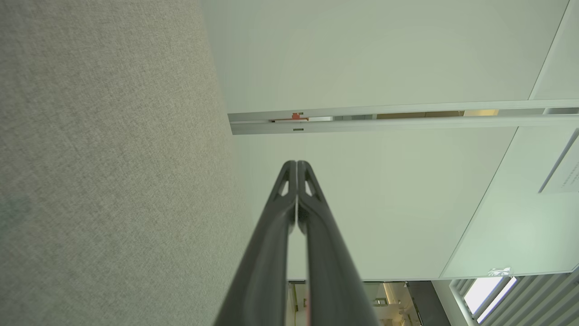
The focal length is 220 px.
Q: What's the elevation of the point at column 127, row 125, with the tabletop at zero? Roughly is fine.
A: Its height is 0in.
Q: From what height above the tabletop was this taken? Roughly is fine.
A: The camera is at 6in.
